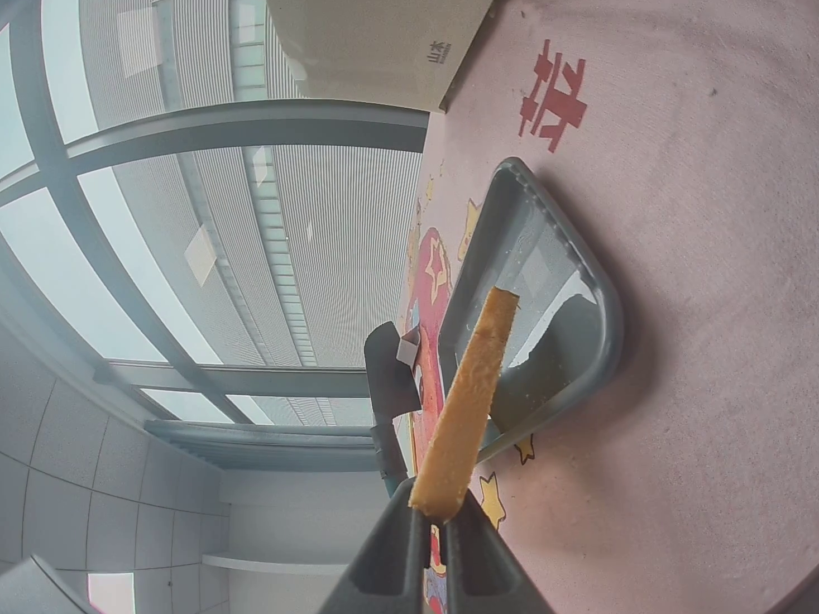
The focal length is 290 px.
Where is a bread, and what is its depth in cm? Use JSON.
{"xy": [465, 406], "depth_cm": 7.5}
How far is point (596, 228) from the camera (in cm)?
8.2
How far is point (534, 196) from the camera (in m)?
0.093
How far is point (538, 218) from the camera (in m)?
0.109
